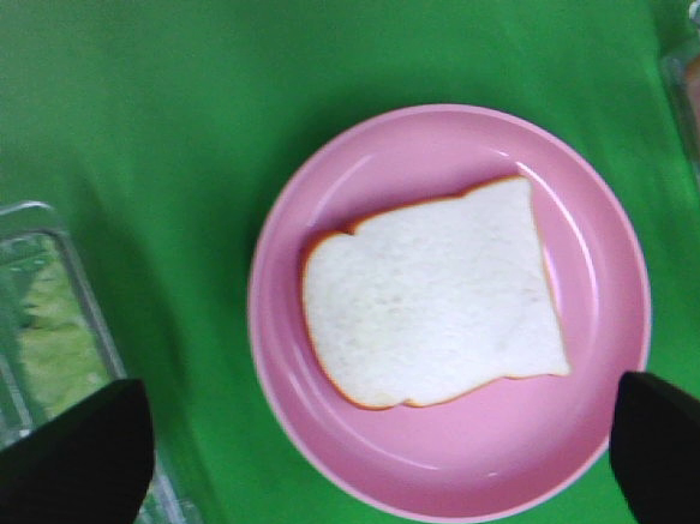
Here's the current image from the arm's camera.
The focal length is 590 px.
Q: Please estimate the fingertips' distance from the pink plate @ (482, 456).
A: 224 mm
